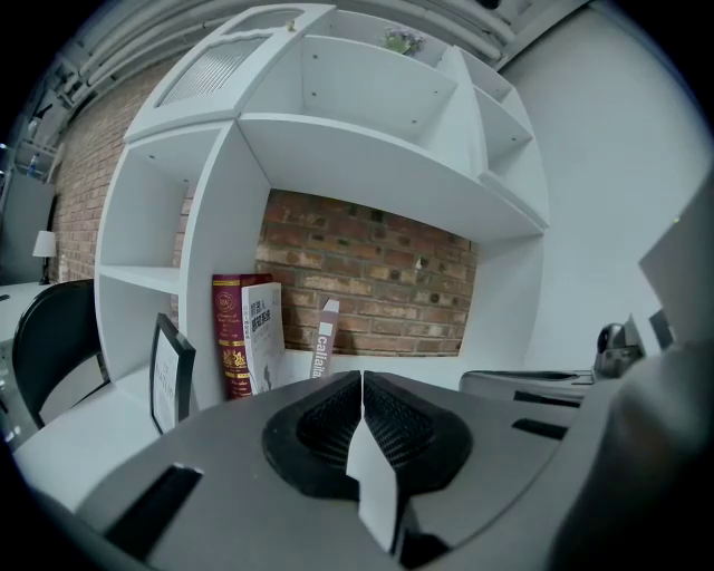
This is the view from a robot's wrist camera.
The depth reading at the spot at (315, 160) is 0.262 m.
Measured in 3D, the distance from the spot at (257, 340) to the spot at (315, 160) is 0.339 m.
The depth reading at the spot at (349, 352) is 0.535 m.
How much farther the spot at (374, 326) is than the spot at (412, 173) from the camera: 0.284 m.
